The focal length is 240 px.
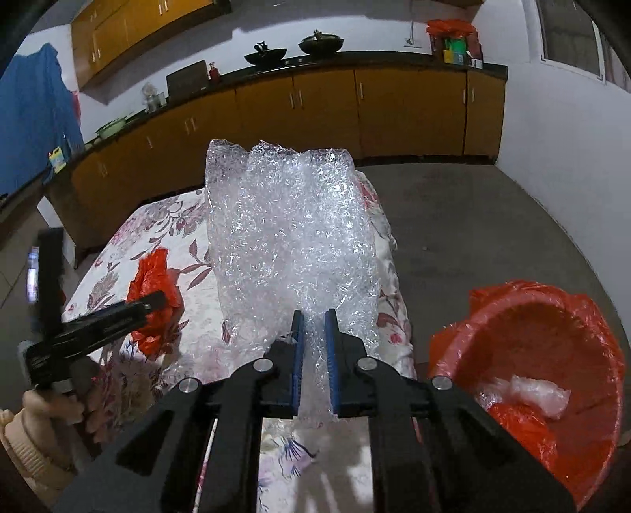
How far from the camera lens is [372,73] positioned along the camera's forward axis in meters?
1.152

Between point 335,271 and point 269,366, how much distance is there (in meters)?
0.064

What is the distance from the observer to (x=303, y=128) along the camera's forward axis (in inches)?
55.99

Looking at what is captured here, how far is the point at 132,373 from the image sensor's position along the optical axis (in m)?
0.181

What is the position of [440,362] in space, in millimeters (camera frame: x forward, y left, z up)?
(160, -99, -84)

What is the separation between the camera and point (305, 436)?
5.40 inches

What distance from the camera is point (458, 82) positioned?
3.598 feet

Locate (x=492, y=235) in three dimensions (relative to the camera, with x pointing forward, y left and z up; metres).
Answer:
(0.946, -0.859, 0.101)

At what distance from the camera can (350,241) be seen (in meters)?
0.133

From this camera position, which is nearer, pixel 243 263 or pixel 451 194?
pixel 243 263

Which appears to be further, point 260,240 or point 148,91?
point 148,91

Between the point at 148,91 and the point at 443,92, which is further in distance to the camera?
the point at 148,91

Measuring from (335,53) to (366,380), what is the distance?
204.8 cm

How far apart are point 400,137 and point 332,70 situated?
25.26 inches

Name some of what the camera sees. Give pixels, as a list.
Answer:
- lined bin [552,355]

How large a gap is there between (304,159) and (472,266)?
95.5cm

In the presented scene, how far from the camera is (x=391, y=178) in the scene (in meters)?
1.438

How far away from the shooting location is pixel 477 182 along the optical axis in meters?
1.308
